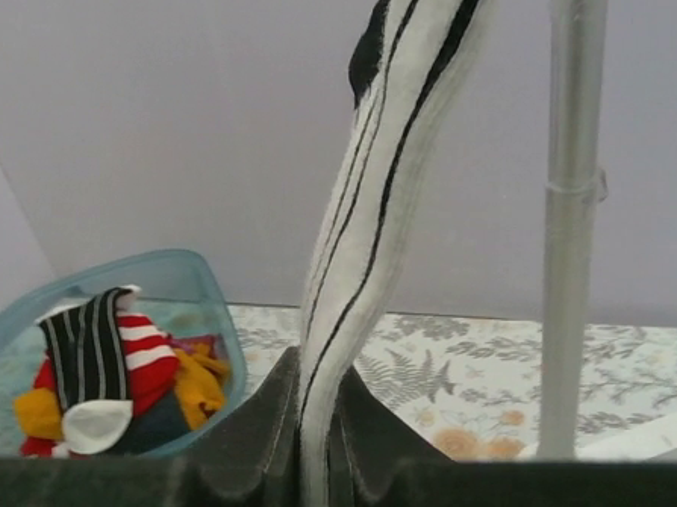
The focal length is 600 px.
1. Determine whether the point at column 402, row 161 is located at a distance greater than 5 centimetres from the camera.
Yes.
